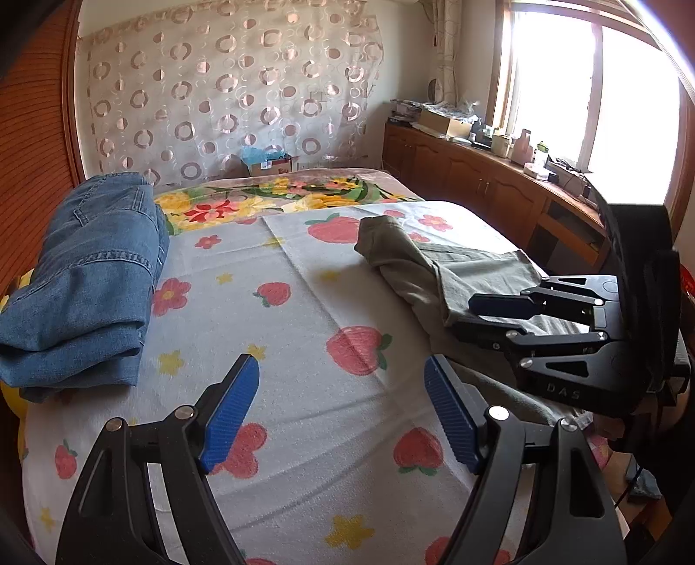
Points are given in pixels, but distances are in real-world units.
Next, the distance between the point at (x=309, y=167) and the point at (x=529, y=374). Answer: 206.9 centimeters.
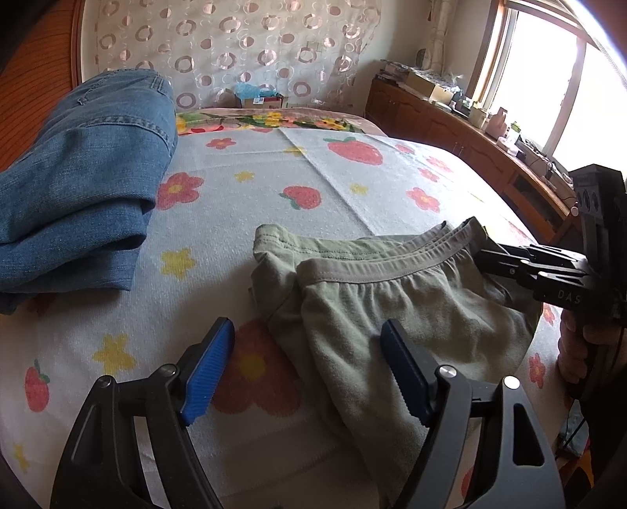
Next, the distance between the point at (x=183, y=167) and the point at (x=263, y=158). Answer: 8.3 centimeters.
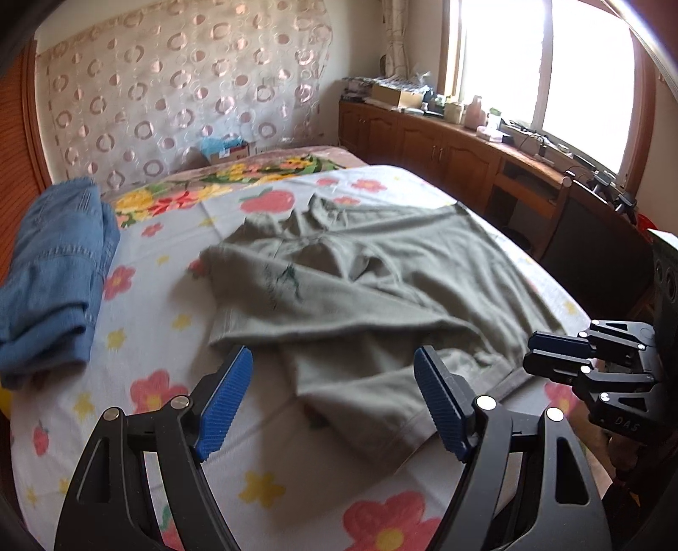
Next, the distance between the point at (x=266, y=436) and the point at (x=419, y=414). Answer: 8.9 centimeters.
